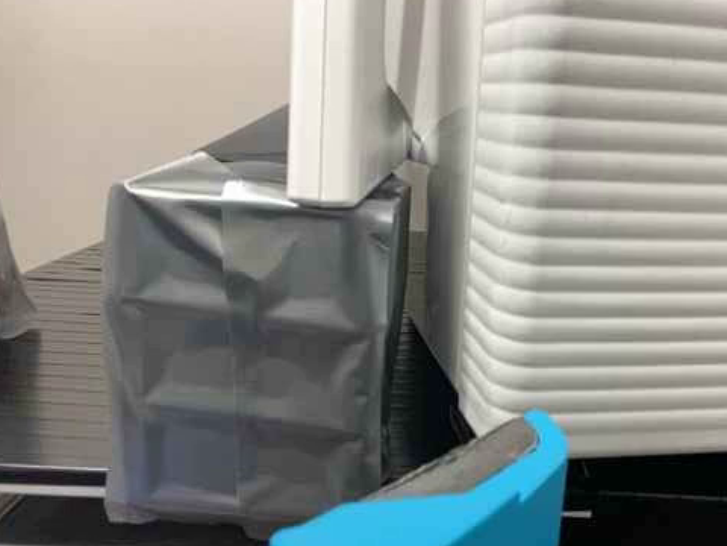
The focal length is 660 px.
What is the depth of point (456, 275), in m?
0.227
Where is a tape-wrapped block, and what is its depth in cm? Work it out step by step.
Pixel: (247, 360)
Edges: (239, 521), (261, 156)
Size in the image = √((261 − 239)² + (521 − 156)²) = 366 px
Actual size ≈ 12.5 cm
Distance from the camera = focal length × actual size / size in the image = 660 × 12.5 / 366 = 22.5 cm
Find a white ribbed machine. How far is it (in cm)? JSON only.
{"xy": [695, 222], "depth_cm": 18.1}
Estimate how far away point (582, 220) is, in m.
0.177
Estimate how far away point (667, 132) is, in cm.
17.2
